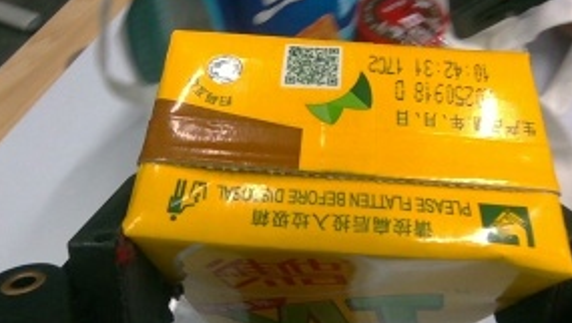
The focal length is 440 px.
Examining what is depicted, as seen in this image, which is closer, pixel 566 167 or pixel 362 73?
pixel 362 73

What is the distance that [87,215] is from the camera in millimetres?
321

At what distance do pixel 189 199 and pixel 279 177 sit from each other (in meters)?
0.014

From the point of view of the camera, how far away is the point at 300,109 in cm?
7.4

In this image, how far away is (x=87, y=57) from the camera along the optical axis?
419mm

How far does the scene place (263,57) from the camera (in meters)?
0.079

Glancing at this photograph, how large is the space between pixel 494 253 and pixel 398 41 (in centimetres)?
26.1

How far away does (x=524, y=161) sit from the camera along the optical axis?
0.069 metres

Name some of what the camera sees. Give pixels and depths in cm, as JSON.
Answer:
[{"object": "carton", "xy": [338, 169], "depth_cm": 6.8}]

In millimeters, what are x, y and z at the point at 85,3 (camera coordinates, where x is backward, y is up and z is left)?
(-500, 181, 229)

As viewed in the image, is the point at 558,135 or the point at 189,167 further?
the point at 558,135

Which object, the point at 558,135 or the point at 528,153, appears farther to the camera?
the point at 558,135

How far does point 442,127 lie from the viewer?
0.235 ft

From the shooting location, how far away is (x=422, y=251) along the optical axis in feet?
0.206

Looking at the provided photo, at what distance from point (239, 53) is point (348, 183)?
32mm

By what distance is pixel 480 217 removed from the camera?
65 millimetres

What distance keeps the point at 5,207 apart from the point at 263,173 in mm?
337

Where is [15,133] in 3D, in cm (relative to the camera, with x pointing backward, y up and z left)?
(-36.9, 2.4, 23.2)
